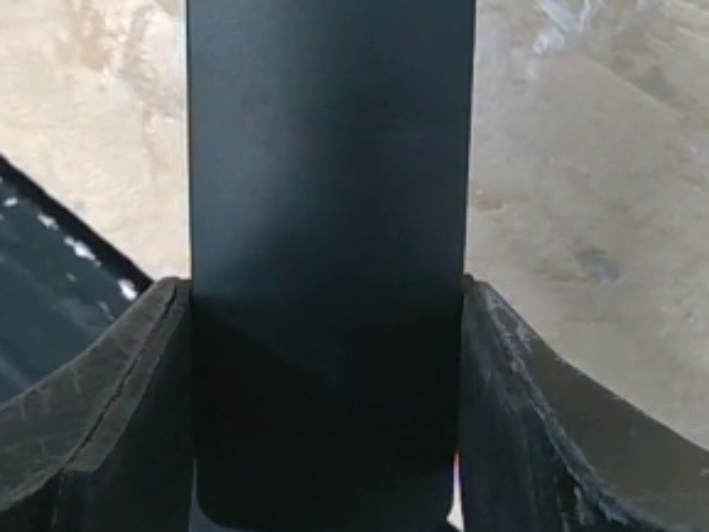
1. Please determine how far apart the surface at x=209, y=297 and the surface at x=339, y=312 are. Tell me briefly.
About 1.8 centimeters.
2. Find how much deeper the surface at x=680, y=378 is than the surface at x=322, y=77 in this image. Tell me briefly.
About 7.8 centimeters further away.
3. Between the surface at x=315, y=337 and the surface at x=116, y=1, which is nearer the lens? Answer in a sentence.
The surface at x=315, y=337 is nearer the lens.
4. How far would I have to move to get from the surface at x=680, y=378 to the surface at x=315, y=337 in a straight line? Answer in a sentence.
That's roughly 10.0 centimeters.
